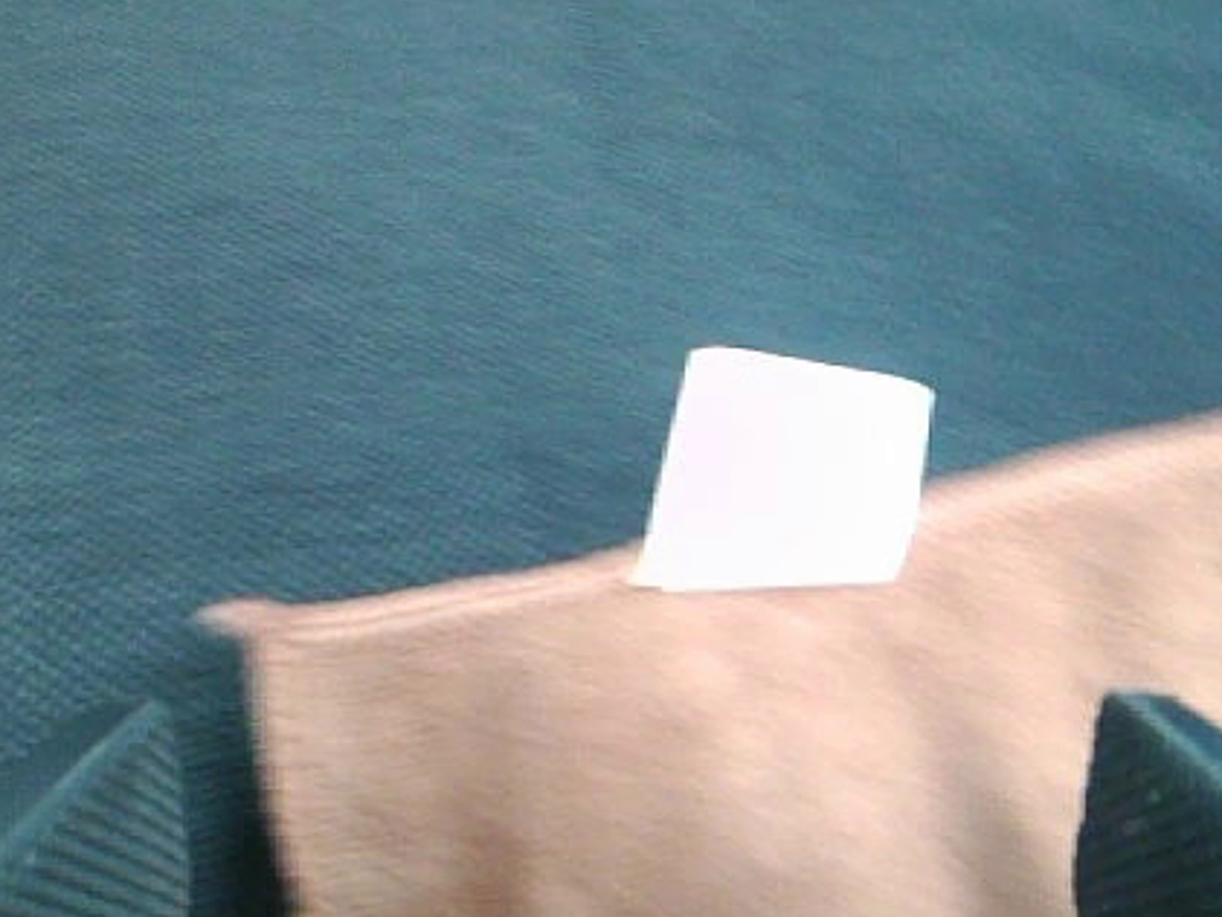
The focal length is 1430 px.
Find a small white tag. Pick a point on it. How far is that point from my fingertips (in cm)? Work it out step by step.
Where the fingertips would meet: pixel (632, 800), depth ≈ 12.1 cm
Small white tag: pixel (790, 480), depth ≈ 21.4 cm
Forward = object depth - fingertip depth = 21.4 - 12.1 = 9.3 cm
Right of the fingertips ≈ 2.4 cm
Down from the fingertips ≈ -2.3 cm
Total distance = √(forward² + right² + down²) = √(9.3² + 2.4² + (-2.3)²) = 9.9 cm
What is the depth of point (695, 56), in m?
0.270
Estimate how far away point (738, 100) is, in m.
0.265
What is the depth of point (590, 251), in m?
0.239
